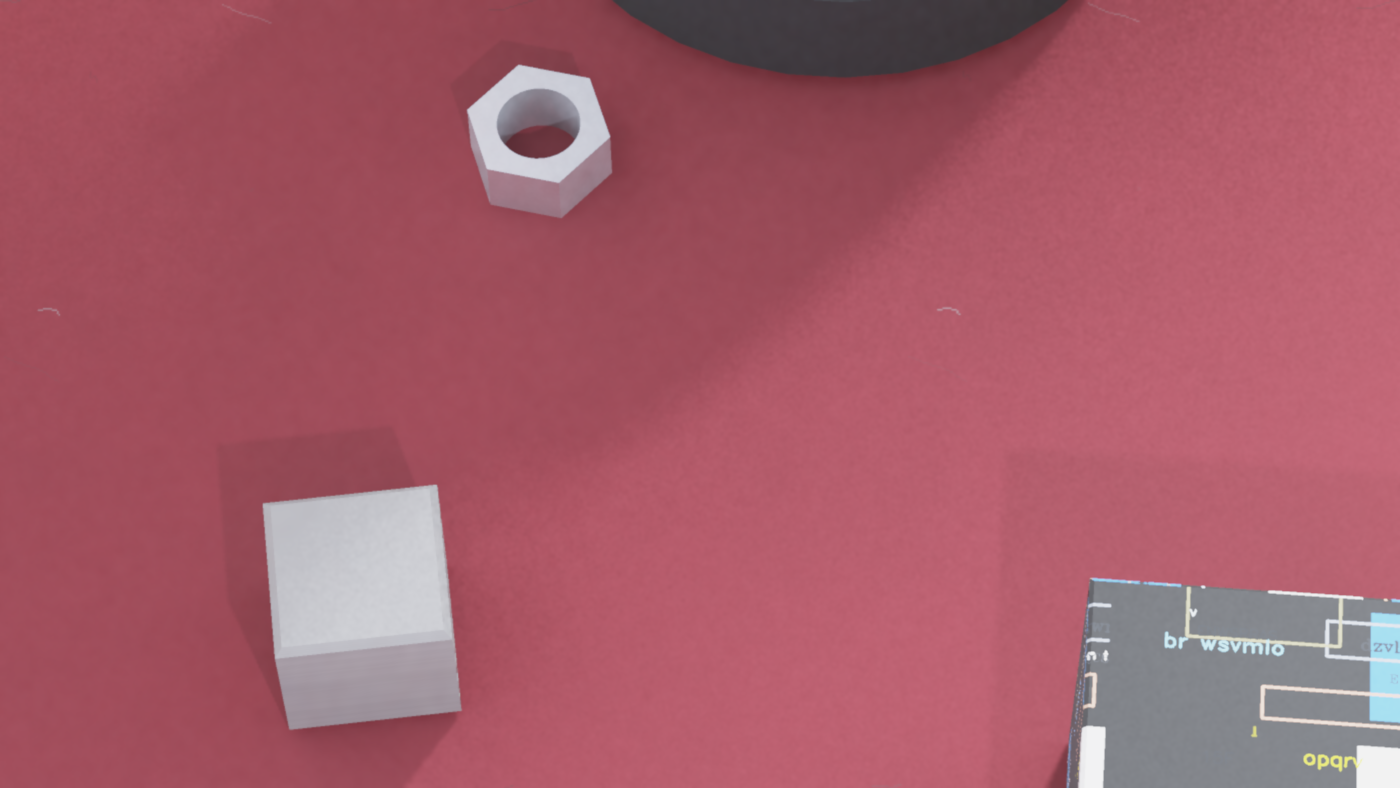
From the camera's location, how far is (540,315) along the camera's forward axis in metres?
0.924

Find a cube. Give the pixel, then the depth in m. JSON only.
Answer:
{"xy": [361, 607], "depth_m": 0.855}

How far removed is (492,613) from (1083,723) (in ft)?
0.453

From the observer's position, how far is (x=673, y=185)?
3.081ft

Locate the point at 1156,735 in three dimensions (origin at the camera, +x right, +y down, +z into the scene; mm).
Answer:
(79, 59, 803)

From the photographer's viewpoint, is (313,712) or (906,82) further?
(906,82)

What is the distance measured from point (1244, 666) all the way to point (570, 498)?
155 mm

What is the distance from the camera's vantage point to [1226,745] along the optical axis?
0.801m

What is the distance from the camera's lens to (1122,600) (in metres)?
0.816

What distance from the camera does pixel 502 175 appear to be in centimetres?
92.6

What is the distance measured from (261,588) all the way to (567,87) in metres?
0.122

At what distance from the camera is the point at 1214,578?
89.3 cm

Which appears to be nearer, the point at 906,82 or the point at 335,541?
the point at 335,541

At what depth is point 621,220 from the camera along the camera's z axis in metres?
0.935

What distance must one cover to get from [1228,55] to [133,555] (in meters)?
0.247

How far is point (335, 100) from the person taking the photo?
951 millimetres

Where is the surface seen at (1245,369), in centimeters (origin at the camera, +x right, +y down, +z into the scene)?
(10.8, -0.5, 91.6)
